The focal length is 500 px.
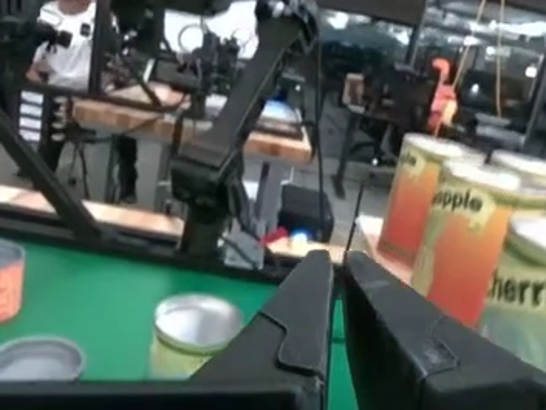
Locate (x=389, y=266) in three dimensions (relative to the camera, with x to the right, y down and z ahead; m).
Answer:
(0.092, 0.049, 0.394)

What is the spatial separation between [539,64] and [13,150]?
15.895 ft

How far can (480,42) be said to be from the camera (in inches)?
172.20

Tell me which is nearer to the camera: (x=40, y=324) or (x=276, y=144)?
(x=40, y=324)

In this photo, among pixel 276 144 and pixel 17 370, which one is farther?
pixel 276 144

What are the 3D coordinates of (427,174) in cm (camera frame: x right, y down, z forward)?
(11.9, -2.4, 37.8)

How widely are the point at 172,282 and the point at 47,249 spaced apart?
0.164 m

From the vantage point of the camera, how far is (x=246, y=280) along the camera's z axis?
0.654m

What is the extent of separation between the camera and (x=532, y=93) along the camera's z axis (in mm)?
4480

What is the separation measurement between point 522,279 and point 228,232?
0.502 m

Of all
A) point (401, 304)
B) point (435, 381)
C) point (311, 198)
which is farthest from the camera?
point (311, 198)

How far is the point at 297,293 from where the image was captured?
0.083 meters

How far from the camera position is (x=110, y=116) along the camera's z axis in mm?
1600

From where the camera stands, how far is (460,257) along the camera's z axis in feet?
0.970

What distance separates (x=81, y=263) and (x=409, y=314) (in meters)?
0.605

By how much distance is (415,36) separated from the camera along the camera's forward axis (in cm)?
434.3

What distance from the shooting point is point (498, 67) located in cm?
442.8

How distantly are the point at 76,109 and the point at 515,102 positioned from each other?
13.520 ft

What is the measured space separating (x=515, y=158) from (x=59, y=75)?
1.622 metres

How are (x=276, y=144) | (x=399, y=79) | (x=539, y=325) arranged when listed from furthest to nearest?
(x=399, y=79)
(x=276, y=144)
(x=539, y=325)

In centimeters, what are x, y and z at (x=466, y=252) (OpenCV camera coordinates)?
(11.5, 2.8, 29.3)

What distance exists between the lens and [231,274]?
656 millimetres

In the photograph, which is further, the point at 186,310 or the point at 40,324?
the point at 40,324
